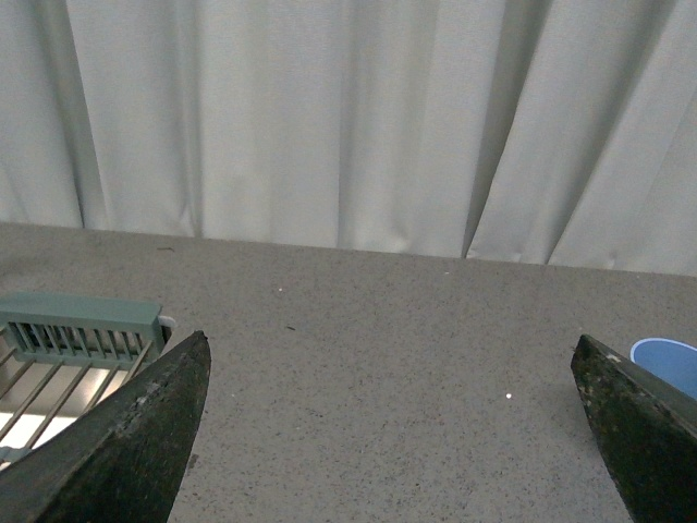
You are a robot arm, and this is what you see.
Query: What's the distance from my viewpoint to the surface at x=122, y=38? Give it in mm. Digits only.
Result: 519
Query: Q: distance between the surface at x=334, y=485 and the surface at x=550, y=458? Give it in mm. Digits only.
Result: 196
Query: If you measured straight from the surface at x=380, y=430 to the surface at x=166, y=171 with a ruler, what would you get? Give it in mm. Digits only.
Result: 465
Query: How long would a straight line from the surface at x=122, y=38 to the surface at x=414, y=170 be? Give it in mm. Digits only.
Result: 396
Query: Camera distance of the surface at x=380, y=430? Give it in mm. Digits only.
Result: 401
